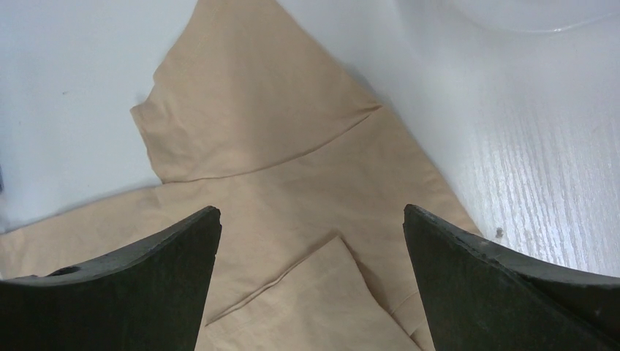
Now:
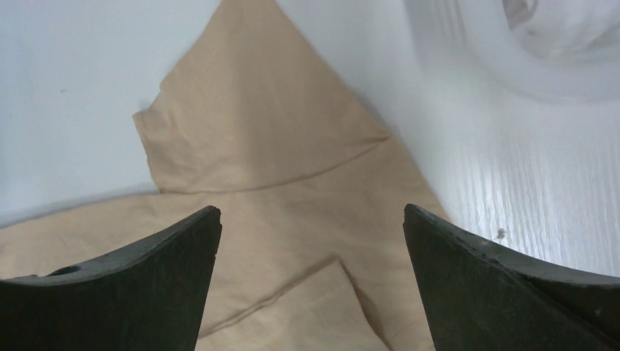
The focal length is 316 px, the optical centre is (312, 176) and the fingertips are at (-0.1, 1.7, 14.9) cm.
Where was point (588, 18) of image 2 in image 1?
out of view
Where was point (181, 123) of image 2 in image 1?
[177, 112]
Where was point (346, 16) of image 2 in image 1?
out of view
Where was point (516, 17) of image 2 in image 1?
out of view
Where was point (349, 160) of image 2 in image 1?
[342, 133]
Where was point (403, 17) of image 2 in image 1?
out of view
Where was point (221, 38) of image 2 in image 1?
[208, 24]
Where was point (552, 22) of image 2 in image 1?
out of view
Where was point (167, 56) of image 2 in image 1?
[158, 48]
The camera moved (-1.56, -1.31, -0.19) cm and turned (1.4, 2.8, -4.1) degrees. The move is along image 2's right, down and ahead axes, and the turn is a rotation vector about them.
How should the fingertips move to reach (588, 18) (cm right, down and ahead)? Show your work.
In image 1: out of view, so can't triangulate
Depth by eye ≈ 17.6 cm
Right of the camera ≈ 15.6 cm
Down from the camera ≈ -8.9 cm
Offset = (right, down, depth) − fingertips = (15.6, -8.9, 17.6) − (-0.1, 1.7, 14.9) = (15.7, -10.6, 2.7) cm
Would closing now pinch that exact spot? no
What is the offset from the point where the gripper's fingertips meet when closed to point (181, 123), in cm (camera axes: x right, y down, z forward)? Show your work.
In image 1: (177, 112)
Lens distortion: small
Corrected for the turn = (177, 112) rotated by (-1.4, -2.8, 4.1) degrees = (164, 108)
Shift in x = 164 − 181 = -17 px
Pixels from centre = 164 − 312 = -148 px
Depth = (focal length × move right − pixels from centre × move ahead) ÷ shift = (316 × (-1.56) − (-148) × (-0.19)) ÷ (-17) = (-492.96 − 28.12) ÷ (-17) = -521.08 ÷ (-17) = 30.7 cm
Right of the camera = (x − centre x) × depth ÷ focal length = (181 − 312) × 30.7 ÷ 316 = -12.7 cm
Down from the camera = (y − centre y) × depth ÷ focal length = (123 − 176) × 30.7 ÷ 316 = -5.1 cm
Offset = (right, down, depth) − fingertips = (-12.7, -5.1, 30.7) − (-0.1, 1.7, 14.9) = (-12.6, -6.8, 15.8) cm
Would closing now pinch that exact spot? no
